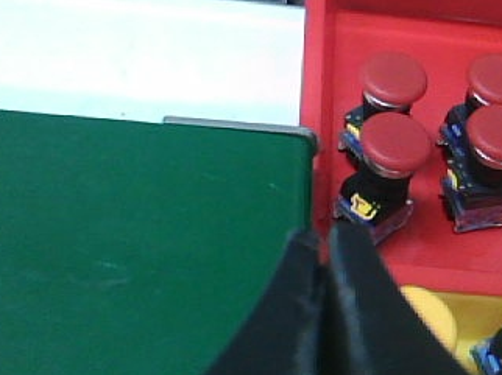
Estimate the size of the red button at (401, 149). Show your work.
True size ≈ 3.6 cm
Endpoints: (370, 118), (419, 167)
Size in the image = √((419 − 370)² + (167 − 118)²) = 69 px
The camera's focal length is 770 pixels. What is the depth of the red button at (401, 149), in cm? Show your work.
Depth = focal length × true size / size in the image = 770 × 3.6 / 69 = 40.2 cm
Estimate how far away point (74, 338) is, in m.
0.313
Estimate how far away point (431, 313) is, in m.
0.330
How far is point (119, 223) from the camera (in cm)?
35.0
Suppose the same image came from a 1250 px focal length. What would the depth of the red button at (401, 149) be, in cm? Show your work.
Depth = focal length × true size / size in the image = 1250 × 3.6 / 69 = 65.2 cm
